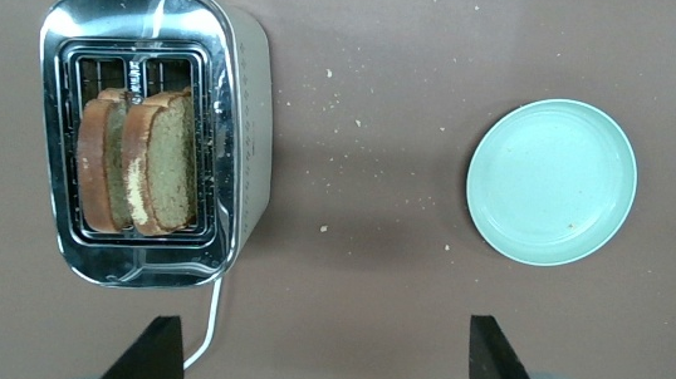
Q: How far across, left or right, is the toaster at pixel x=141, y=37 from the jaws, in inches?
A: left by 6.1 inches
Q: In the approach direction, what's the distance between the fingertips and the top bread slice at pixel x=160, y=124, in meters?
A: about 0.189 meters
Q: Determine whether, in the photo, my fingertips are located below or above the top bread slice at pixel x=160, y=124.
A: below
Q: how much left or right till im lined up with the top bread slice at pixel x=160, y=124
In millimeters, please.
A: left by 132 millimeters
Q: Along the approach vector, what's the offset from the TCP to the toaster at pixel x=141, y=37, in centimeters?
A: about 21.6 centimeters
